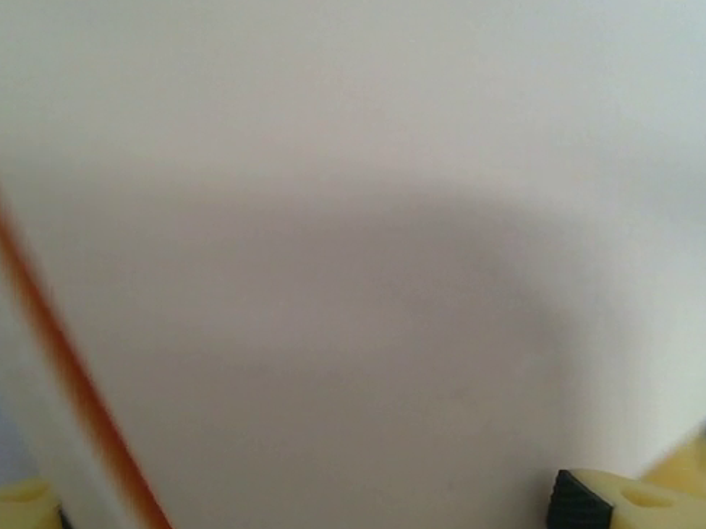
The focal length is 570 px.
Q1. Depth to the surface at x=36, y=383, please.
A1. 66 mm

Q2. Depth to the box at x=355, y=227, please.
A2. 76 mm

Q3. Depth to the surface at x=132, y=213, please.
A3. 67 mm

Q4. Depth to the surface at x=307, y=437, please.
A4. 74 mm

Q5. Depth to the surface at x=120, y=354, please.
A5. 66 mm

